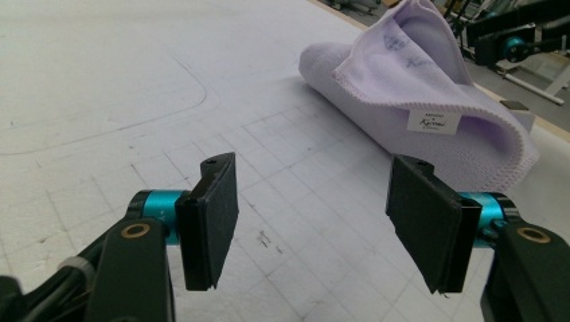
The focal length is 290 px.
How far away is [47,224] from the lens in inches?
5.05

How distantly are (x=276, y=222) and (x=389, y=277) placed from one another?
65 millimetres

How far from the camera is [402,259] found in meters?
0.16

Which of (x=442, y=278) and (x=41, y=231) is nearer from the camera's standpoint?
(x=442, y=278)

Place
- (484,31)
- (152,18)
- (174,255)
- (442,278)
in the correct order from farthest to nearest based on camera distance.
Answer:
1. (152,18)
2. (484,31)
3. (174,255)
4. (442,278)

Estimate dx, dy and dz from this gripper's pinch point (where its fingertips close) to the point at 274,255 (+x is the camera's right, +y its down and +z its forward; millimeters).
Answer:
(-15, 40, 31)

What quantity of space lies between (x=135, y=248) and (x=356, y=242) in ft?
0.42

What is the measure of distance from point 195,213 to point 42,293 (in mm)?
32

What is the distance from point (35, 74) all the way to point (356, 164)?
233mm

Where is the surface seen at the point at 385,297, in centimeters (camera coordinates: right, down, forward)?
(4.9, 6.7, 14.2)

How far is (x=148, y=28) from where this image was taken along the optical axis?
0.29 metres

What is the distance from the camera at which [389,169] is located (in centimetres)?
21.7

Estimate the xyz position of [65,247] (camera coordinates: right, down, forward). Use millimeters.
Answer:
(-94, 37, 123)

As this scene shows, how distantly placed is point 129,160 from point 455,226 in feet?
0.53

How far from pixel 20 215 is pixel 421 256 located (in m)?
0.16

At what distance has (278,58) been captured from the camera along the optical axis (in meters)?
0.31

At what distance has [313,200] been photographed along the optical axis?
17.7cm

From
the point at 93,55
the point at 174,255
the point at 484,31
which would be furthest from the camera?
the point at 484,31

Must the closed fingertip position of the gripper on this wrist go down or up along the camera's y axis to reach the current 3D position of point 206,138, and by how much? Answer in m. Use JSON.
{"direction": "up", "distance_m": 0.022}

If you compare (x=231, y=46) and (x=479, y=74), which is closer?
(x=231, y=46)

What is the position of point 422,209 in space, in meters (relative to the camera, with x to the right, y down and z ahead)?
(0.039, 0.014, 0.083)

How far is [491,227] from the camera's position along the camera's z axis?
73 millimetres

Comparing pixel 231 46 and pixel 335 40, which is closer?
pixel 231 46

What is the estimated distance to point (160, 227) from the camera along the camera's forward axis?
0.07 m

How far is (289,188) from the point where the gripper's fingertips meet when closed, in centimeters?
6.7

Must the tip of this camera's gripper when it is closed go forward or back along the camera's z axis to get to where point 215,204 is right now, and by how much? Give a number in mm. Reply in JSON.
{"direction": "back", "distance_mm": 34}

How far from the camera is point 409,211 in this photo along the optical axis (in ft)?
0.29
